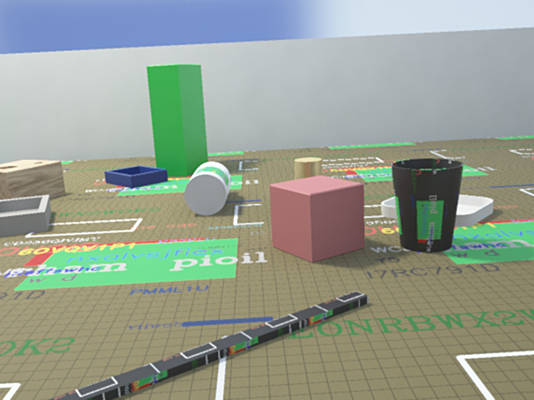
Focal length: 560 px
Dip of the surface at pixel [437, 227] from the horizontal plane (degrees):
83
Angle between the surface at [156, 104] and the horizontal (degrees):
90
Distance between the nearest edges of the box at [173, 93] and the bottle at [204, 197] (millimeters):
134
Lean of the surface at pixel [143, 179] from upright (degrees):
0
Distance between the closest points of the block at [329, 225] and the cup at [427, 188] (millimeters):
24
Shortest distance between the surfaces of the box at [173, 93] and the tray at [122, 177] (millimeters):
11
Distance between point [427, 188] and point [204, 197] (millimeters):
255
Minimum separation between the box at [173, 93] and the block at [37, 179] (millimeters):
143
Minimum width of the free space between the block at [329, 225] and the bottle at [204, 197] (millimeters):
130
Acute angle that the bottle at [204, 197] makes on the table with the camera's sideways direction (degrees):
90
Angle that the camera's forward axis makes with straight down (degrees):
77
